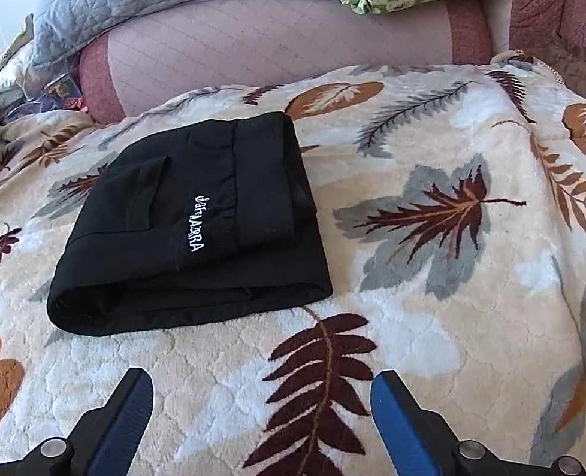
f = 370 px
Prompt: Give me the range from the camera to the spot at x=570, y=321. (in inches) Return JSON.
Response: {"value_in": 6.0}

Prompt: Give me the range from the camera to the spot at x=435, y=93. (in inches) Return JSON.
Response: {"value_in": 15.9}

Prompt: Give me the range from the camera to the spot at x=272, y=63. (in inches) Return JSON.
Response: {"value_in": 21.5}

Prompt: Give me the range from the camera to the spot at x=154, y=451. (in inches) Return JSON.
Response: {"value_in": 5.8}

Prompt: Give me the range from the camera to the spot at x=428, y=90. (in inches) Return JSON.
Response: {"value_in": 16.6}

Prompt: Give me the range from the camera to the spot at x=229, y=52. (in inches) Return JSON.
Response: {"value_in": 21.1}

